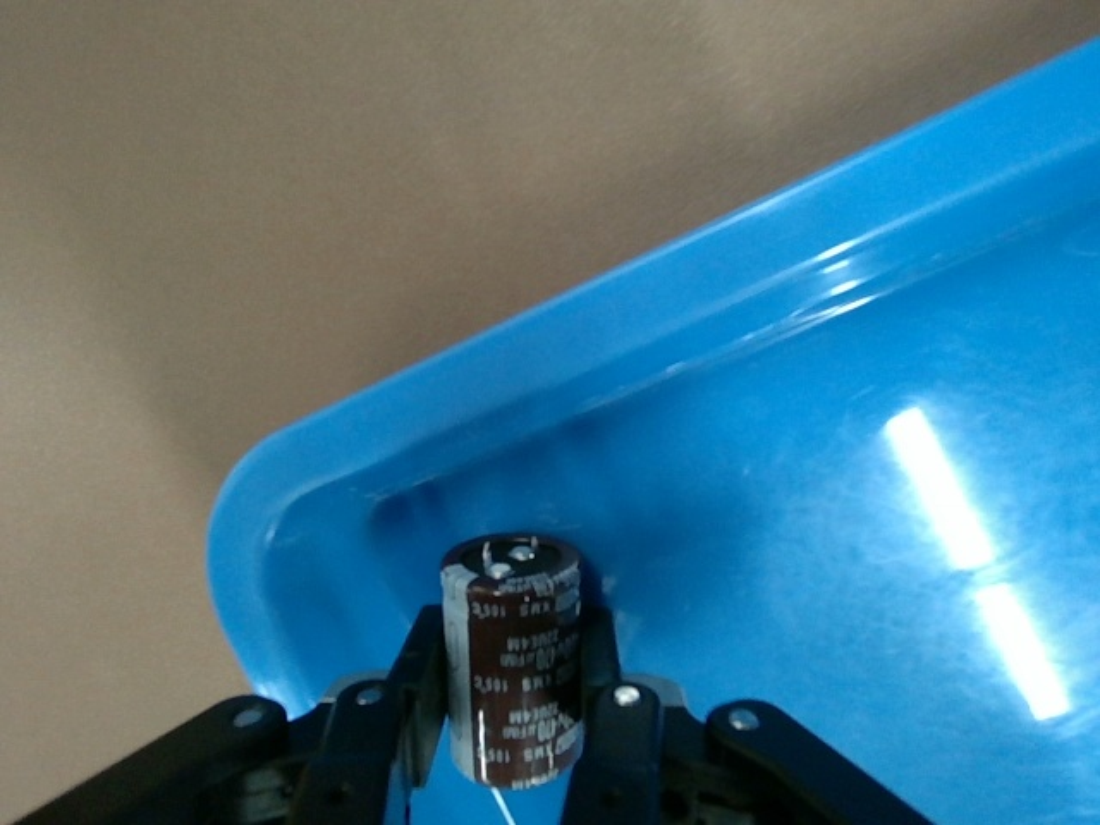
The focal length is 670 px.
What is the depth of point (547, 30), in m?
0.134
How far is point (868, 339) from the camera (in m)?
0.131
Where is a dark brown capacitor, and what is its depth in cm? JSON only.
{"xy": [511, 664], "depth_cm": 13.2}
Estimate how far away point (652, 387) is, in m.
0.142
